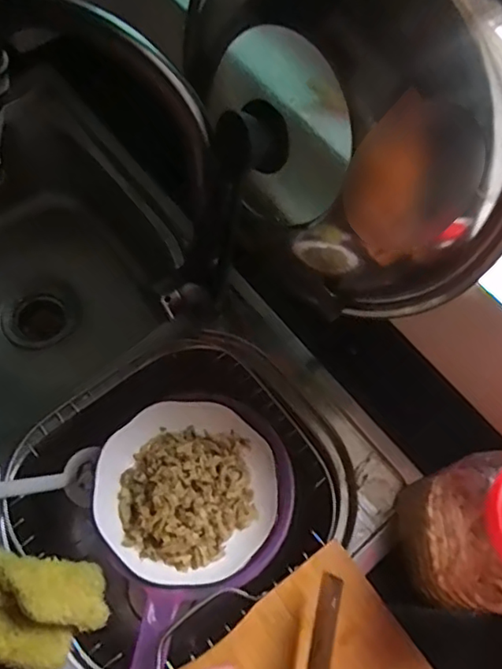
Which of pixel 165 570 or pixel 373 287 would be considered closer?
pixel 373 287

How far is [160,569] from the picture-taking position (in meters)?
0.585

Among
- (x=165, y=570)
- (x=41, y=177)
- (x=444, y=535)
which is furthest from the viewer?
(x=41, y=177)

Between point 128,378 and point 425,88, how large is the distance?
42.4 cm

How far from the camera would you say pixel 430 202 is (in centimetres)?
47.2

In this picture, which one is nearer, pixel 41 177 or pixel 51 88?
pixel 51 88

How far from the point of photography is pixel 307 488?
0.632 meters

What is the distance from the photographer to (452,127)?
17.37 inches

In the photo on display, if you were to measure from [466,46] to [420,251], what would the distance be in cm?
15.7

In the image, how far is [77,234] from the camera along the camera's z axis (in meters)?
0.957

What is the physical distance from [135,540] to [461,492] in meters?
0.318

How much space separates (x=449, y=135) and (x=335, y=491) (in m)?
0.375

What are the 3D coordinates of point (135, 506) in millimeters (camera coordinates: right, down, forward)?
(-119, 175, 603)

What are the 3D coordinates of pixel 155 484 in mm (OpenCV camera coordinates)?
(-96, 150, 593)

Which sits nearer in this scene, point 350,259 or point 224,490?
point 350,259

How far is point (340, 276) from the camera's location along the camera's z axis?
54.8 cm

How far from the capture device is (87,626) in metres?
0.538

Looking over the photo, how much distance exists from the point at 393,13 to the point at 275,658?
0.542m

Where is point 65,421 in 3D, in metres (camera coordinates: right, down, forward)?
(-0.201, 0.094, 0.630)

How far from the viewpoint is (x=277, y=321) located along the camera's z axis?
67.5 centimetres

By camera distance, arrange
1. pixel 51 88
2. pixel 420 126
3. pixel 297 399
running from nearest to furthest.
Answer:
pixel 420 126, pixel 297 399, pixel 51 88

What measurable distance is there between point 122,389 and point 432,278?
1.181ft

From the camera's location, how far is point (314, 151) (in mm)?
415
